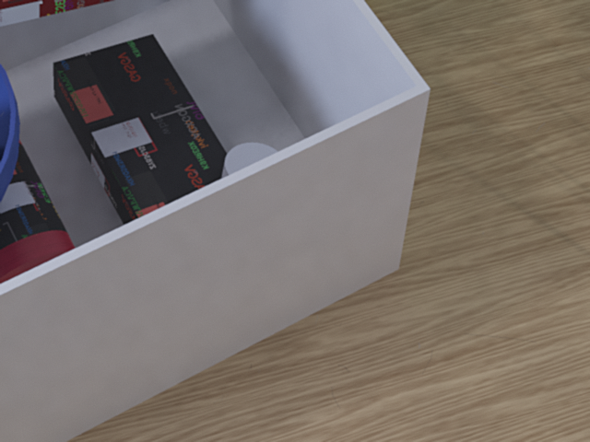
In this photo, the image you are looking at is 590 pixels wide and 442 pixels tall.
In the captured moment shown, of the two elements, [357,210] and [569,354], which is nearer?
[357,210]

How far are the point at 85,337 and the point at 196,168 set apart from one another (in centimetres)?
18.9

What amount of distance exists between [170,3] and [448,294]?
33.1cm

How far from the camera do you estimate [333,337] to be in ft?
2.399

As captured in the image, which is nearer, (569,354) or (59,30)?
(569,354)

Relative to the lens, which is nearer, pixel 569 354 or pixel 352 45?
pixel 352 45

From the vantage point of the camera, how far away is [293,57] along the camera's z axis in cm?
73.7

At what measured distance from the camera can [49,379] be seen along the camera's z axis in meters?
0.610

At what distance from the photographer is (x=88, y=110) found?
2.477ft

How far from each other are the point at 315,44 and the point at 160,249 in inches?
7.84

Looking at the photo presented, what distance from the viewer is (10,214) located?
0.657 meters

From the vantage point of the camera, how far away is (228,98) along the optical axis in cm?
82.1

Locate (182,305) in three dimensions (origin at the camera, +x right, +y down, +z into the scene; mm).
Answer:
(-65, 49, 621)

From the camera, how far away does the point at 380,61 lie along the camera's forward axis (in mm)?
593

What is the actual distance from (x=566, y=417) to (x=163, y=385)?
0.266 m

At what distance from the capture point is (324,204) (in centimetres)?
60.9

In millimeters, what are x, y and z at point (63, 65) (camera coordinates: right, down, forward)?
(-168, -112, 773)

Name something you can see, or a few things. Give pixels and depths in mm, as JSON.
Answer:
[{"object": "box", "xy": [137, 125], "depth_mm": 755}]
